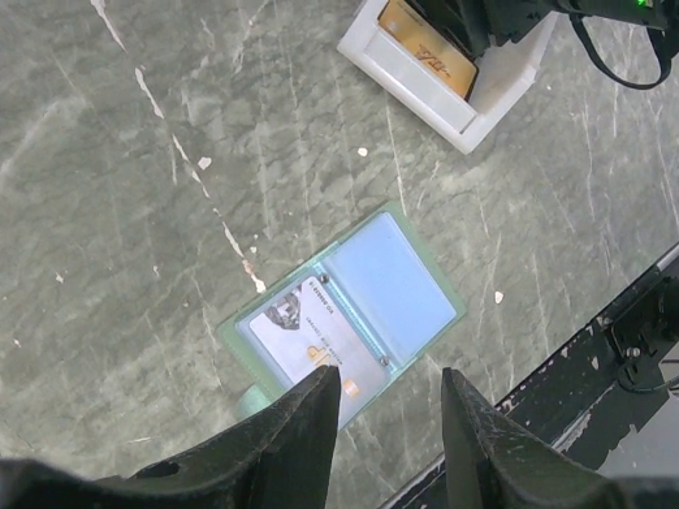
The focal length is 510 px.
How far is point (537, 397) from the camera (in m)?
0.439
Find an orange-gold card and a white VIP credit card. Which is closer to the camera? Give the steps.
Orange-gold card: at (401, 20), depth ≈ 37.9 cm
White VIP credit card: at (302, 328), depth ≈ 32.6 cm
Compare the depths: 32.6 < 37.9
Answer: white VIP credit card
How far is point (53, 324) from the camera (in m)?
0.267
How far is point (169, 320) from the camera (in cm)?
29.6
